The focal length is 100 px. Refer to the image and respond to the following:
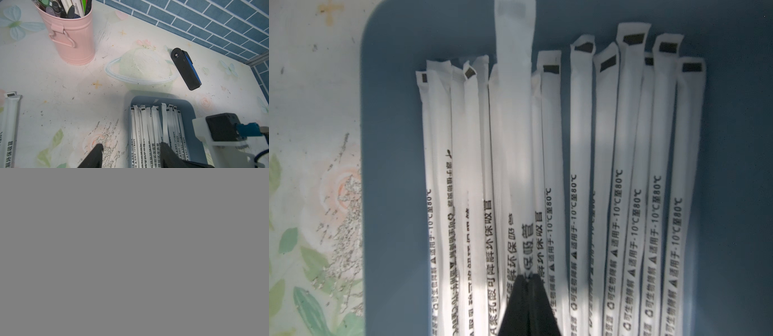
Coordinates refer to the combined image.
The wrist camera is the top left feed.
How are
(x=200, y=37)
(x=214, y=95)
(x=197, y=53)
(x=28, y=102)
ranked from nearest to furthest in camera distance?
(x=28, y=102) < (x=214, y=95) < (x=197, y=53) < (x=200, y=37)

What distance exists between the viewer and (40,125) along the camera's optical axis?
176 mm

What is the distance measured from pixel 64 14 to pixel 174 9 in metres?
0.435

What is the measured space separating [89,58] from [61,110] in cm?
13.8

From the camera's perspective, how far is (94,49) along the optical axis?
0.290 m

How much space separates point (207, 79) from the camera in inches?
16.71

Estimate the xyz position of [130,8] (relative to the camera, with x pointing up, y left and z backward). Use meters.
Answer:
(0.307, 0.018, -0.435)

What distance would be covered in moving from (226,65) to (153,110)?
1.779ft

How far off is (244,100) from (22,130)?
2.539 ft

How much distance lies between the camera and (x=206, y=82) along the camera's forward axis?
0.416 metres

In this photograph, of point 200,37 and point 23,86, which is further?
point 200,37

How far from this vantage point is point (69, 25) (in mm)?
166

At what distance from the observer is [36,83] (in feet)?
0.668

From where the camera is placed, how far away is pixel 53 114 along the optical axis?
0.628ft

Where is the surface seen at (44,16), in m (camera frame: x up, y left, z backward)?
(0.101, 0.143, -0.153)

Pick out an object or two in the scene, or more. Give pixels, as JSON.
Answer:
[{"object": "lone straw", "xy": [9, 124]}]

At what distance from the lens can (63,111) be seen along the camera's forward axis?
200 mm

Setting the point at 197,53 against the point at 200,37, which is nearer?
the point at 197,53
